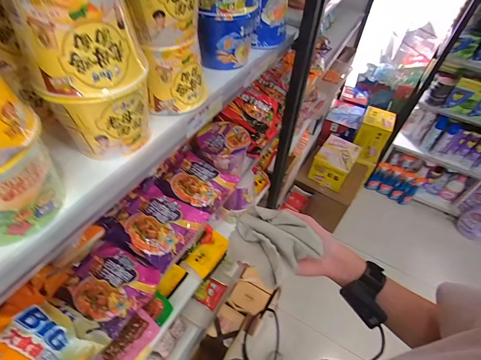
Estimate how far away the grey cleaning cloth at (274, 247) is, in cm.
44.2
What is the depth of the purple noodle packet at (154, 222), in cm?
62.3
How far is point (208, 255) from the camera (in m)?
0.93
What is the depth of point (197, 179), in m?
0.67
